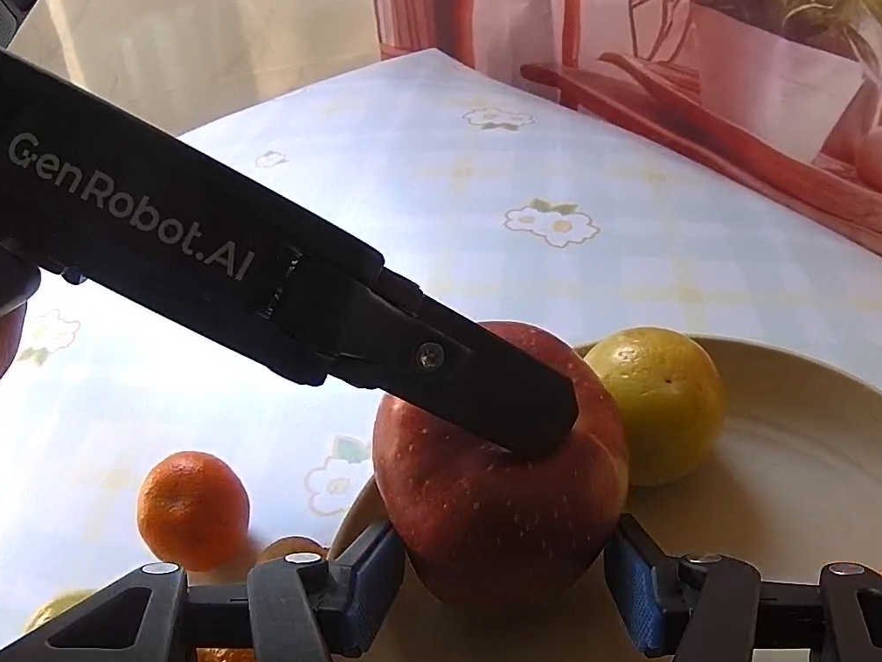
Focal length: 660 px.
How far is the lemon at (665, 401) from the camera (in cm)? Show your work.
Real span ≈ 4.2 cm
Endpoints: (638, 328), (691, 471)
Apparent span = √((691 - 638)² + (471 - 328)²) = 153 px
Distance = focal length · real span / apparent span = 660 · 4.2 / 153 = 18.1 cm
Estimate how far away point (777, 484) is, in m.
0.190
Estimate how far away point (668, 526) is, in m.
0.185
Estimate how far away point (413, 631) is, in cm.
16.4
